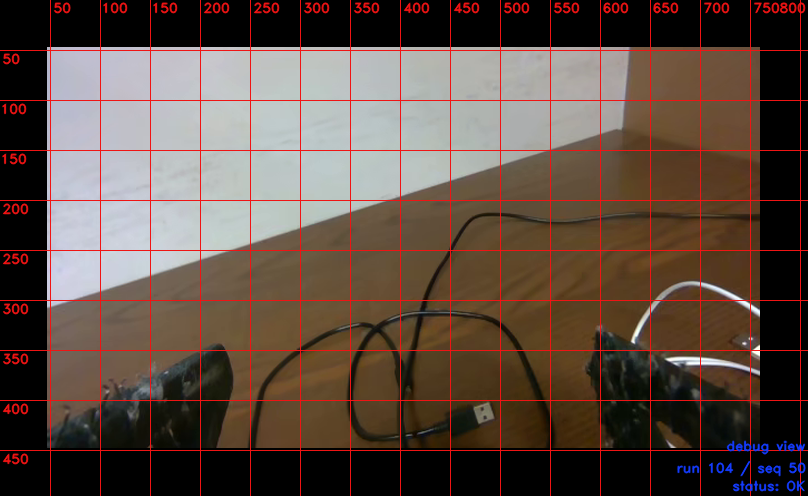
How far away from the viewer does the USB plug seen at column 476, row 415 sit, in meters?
Roughly 0.26m from the viewpoint.
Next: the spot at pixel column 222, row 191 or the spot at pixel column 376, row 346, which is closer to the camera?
Going with the spot at pixel column 376, row 346.
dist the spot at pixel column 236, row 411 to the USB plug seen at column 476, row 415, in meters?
They're about 0.21m apart.
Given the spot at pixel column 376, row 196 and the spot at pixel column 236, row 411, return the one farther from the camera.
My answer is the spot at pixel column 376, row 196.
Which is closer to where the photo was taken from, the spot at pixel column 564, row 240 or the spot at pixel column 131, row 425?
That's the spot at pixel column 131, row 425.
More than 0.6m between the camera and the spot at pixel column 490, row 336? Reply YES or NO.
NO.
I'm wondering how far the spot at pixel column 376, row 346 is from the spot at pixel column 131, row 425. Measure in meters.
It comes to 0.29m.
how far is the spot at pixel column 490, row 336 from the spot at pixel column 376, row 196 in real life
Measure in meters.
Straight line: 0.35m.
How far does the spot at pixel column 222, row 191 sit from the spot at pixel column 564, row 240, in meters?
Estimated: 0.49m.
